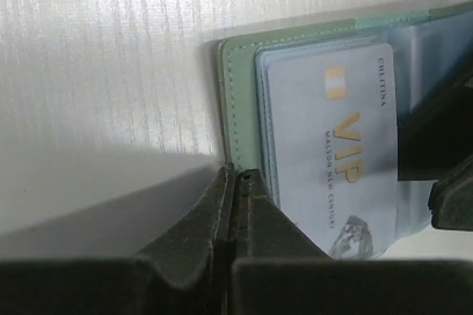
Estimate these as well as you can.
gripper tip distance to the silvery credit card at [332, 100] (centimeters):
4.2
